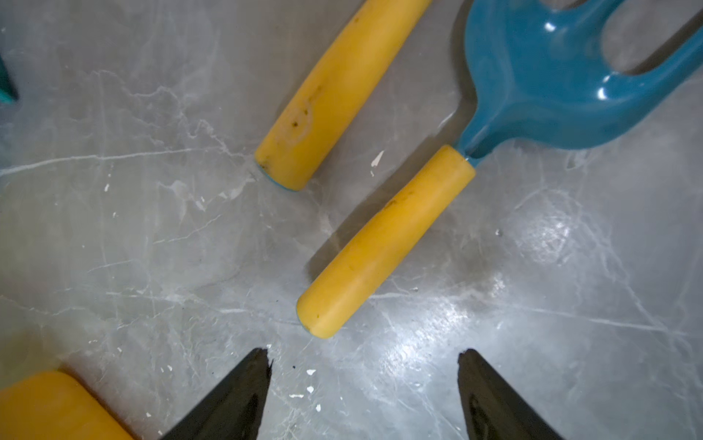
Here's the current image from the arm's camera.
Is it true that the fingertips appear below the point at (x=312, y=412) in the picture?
nope
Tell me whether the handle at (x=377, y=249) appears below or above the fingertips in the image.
above
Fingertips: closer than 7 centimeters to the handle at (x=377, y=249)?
yep
